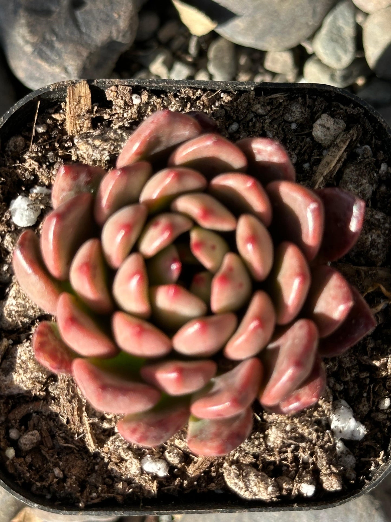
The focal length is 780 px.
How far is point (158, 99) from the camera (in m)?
0.158
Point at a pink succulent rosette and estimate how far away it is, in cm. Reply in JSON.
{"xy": [193, 283], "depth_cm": 11.7}
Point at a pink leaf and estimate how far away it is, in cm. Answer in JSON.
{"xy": [289, 360], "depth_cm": 11.0}
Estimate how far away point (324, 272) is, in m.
0.119
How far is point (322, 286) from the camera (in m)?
0.118
